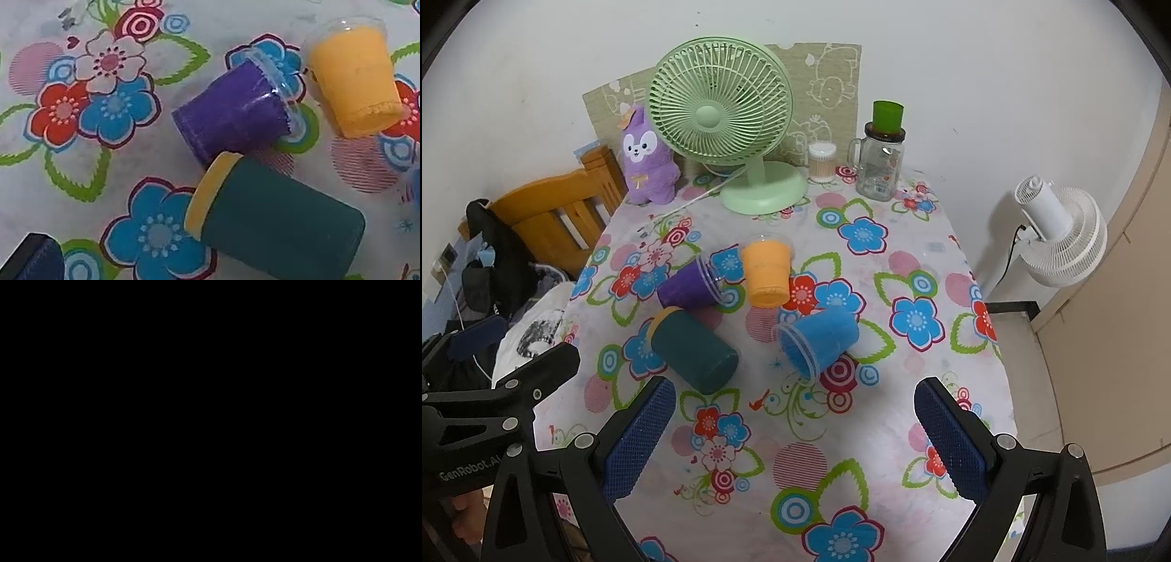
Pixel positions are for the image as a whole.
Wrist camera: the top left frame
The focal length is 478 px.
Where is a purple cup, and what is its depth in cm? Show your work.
Pixel: (234, 110)
Endpoints: (189, 145), (277, 90)
Size in pixels = √((277 − 189)² + (145 − 90)²) = 104 px
Physical size ≈ 7.3 cm
Distance from the camera = focal length × physical size ÷ size in pixels = 478 × 7.3 ÷ 104 = 33.6 cm
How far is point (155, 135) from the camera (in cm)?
39.3
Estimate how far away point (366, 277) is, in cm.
32.3
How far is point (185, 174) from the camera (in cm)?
37.2
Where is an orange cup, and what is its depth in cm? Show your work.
Pixel: (358, 79)
Endpoints: (339, 28), (373, 136)
Size in pixels = √((373 − 339)² + (136 − 28)²) = 113 px
Physical size ≈ 9.1 cm
Distance from the camera = focal length × physical size ÷ size in pixels = 478 × 9.1 ÷ 113 = 38.5 cm
